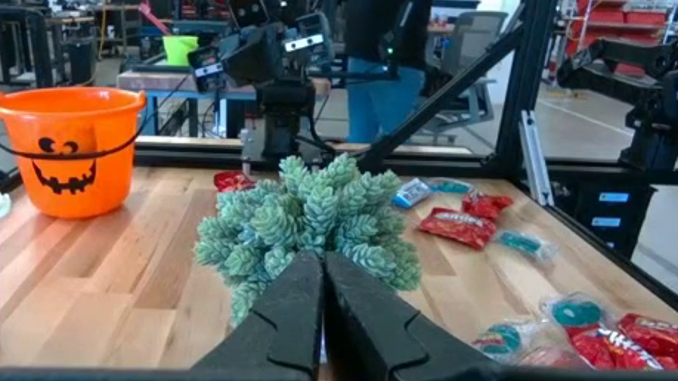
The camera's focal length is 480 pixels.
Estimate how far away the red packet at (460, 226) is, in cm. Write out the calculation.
Actual span ≈ 7.7 cm
Edge pixels: (428, 216), (491, 237)
Span in the image = √((491 − 428)² + (237 − 216)²) = 66 px
Depth = focal length × actual span ÷ span in the image = 480 × 7.7 ÷ 66 = 56.0 cm
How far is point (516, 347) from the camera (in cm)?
37.7
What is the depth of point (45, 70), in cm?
421.0
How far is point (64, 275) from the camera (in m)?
0.454
